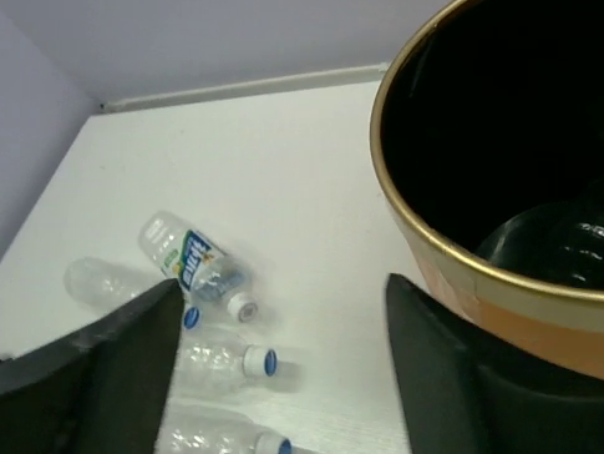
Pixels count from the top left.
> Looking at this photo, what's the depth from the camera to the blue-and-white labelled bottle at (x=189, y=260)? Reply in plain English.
The camera is 545 mm from the blue-and-white labelled bottle at (x=189, y=260).
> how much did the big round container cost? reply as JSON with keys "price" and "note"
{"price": null, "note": "can't tell the price from the photo"}
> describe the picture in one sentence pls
Several clear plastic bottles lie on a white surface beside a large round container with a gold-coloured rim and a dark inside, with dark gripper fingers blurred in the foreground.
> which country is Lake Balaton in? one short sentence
Lake Balaton is in Hungary.
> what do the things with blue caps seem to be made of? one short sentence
They look like clear plastic.
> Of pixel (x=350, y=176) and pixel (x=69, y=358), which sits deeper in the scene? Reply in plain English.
Pixel (x=350, y=176) sits farther back.
